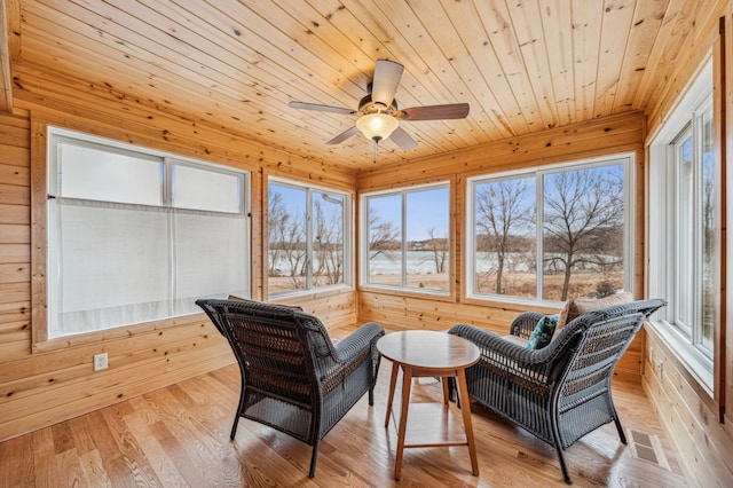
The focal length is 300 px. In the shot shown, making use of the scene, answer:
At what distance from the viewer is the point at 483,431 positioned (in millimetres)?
2041

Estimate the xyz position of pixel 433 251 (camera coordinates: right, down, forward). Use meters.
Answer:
(0.94, 0.10, 4.19)

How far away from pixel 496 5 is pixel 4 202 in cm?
321

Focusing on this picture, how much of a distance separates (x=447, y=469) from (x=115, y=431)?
7.29 ft

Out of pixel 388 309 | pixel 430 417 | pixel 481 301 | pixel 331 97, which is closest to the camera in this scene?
pixel 430 417

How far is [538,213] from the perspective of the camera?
336 cm

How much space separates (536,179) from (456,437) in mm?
2810

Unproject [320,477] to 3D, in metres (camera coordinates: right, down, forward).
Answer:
(-0.25, 1.28, 1.65)

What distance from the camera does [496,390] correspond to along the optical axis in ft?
6.47

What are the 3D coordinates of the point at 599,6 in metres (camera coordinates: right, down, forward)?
(1.18, -1.20, 1.52)

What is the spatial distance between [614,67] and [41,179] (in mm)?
4027

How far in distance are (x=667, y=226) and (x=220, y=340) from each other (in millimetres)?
4184

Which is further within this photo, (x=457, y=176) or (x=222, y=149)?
(x=457, y=176)

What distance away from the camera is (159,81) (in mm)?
2229

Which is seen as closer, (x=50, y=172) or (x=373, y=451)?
(x=373, y=451)

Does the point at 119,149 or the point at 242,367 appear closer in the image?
the point at 242,367

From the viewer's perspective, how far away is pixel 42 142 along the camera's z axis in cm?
211

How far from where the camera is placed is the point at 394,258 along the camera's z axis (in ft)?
15.2

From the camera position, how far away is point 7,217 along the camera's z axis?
1985 mm

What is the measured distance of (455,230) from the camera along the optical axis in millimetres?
3857

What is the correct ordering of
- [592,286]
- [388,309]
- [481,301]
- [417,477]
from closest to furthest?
1. [417,477]
2. [592,286]
3. [481,301]
4. [388,309]

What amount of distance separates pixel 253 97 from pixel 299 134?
0.82 m

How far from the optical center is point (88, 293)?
2326mm
